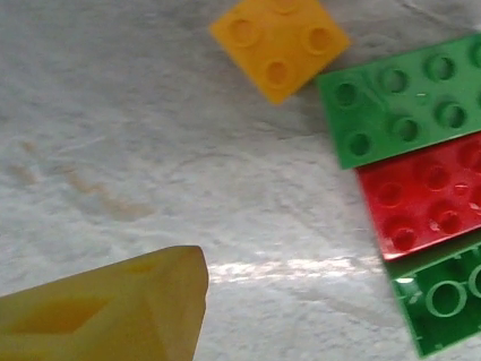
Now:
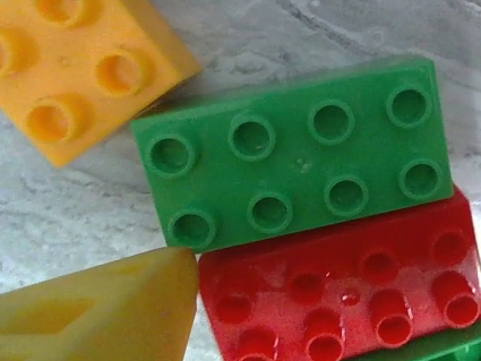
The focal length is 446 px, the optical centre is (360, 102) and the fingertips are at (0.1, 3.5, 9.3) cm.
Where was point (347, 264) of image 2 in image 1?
[459, 166]
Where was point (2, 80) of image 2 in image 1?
[249, 49]
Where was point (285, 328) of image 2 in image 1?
[422, 211]
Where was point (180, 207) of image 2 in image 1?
[352, 130]
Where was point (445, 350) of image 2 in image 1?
out of view
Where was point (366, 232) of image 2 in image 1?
[470, 142]
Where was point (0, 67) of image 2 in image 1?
[249, 40]
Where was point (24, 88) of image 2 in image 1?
[260, 54]
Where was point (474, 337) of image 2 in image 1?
out of view
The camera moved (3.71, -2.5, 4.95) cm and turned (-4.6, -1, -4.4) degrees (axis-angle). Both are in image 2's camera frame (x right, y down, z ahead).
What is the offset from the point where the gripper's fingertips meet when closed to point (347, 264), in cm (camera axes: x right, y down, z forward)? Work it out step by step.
Same point in image 1: (459, 166)
Lens distortion: small
With the camera's turn undone = (459, 166) rotated by (4.6, 1, 4.4) degrees = (462, 138)
Disparity in y = 138 - 264 = -126 px
Pixels from centre = 138 - 102 = 36 px
Depth = (focal length * move down - pixels from centre * move ahead) / disparity = (446 * (-2.5) - 36 * 4.95) / (-126) = (-1115 - 178.2) / (-126) = -1293.2 / (-126) = 10.3 cm
Right of the camera = (x - centre x) * depth / focal length = (347 - 360) * 10.3 / 446 = -0.3 cm
Down from the camera = (y - centre y) * depth / focal length = (264 - 102) * 10.3 / 446 = 3.7 cm
Offset = (right, down, depth) - fingertips = (-0.3, 3.7, 10.3) - (0.1, 3.5, 9.3) = (-0.4, 0.2, 1.0) cm
Between the fingers? maybe
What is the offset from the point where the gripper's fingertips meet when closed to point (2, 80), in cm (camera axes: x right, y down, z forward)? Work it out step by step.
Same point in image 1: (249, 49)
Lens distortion: small
With the camera's turn undone = (249, 49) rotated by (4.6, 1, 4.4) degrees = (262, 4)
Disparity in x = 262 - 2 = 260 px
Pixels from centre = 262 - 360 = -98 px
Depth = (focal length * move right - pixels from centre * move ahead) / disparity = (446 * 3.71 - (-98) * 4.95) / 260 = (1654.66 - (-485.1)) / 260 = 2139.76 / 260 = 8.2 cm
Right of the camera = (x - centre x) * depth / focal length = (2 - 360) * 8.2 / 446 = -6.6 cm
Down from the camera = (y - centre y) * depth / focal length = (80 - 102) * 8.2 / 446 = -0.4 cm
Offset = (right, down, depth) - fingertips = (-6.6, -0.4, 8.2) - (0.1, 3.5, 9.3) = (-6.7, -3.9, -1.1) cm
Between the fingers? no
